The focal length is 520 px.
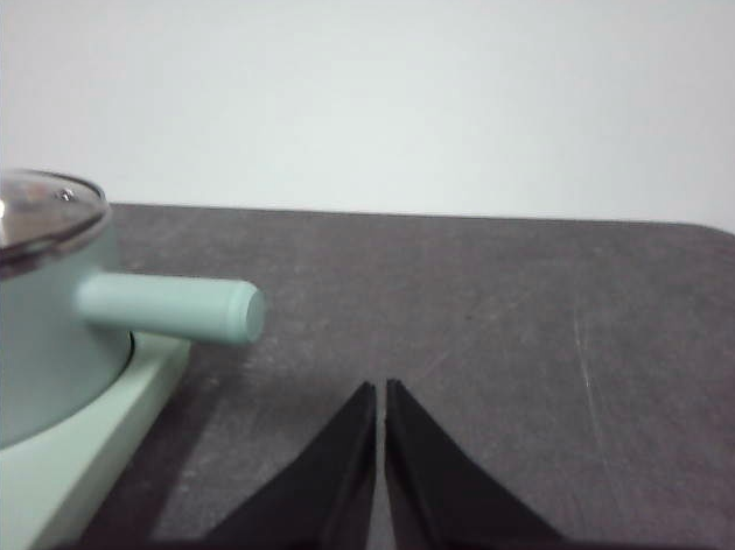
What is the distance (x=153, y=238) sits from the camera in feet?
2.09

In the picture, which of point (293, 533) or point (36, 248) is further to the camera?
point (36, 248)

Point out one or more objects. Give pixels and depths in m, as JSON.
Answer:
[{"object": "steamer", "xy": [48, 311], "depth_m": 0.240}]

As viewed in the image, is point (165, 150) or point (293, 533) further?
point (165, 150)

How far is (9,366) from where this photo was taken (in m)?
0.23

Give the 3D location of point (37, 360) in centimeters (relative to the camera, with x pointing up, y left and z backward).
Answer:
(-3.9, 14.9, -24.2)

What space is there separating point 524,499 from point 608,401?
0.391 ft

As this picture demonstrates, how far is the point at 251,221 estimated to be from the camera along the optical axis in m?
0.70

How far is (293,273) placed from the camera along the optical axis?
1.827 ft

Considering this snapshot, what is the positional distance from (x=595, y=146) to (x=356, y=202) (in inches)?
12.90

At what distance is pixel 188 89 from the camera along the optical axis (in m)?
0.69

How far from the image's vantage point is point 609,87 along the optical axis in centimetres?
65.9

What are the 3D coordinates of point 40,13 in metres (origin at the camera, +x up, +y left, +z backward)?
(0.326, 0.406, -0.658)

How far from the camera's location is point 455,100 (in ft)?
2.23

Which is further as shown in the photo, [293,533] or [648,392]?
[648,392]

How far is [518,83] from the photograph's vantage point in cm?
66.4

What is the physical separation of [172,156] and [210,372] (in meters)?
0.44

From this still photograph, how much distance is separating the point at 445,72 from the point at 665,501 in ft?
1.77
